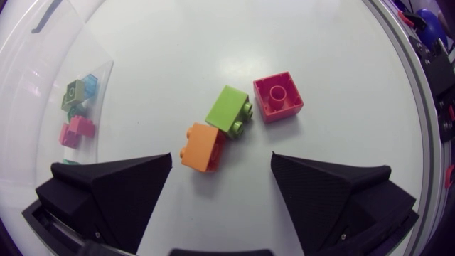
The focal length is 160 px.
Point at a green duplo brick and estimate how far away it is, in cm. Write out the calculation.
Location: (231, 113)
Opposite edges: (221, 130), (243, 92)
Apparent span = √((243 - 221)² + (130 - 92)²) = 44 px
Physical span ≈ 3.1 cm
Depth = focal length · physical span / apparent span = 160 · 3.1 / 44 = 11.3 cm
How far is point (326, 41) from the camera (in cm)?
14.9
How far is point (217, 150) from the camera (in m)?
0.12
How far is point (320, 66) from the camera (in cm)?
14.1
